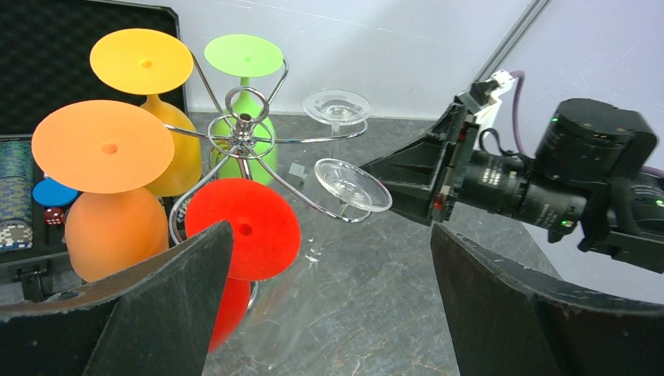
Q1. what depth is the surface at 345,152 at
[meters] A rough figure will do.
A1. Approximately 0.83 m.

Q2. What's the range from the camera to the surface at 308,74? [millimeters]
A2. About 810 mm from the camera.

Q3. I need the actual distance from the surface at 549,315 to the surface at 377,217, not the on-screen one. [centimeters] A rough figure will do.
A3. About 66 cm, straight-line.

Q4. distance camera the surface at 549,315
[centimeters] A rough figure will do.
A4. Somewhere near 7 cm.

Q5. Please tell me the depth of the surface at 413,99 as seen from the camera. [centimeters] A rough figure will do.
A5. Maybe 100 cm.

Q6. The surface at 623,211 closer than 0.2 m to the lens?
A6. no

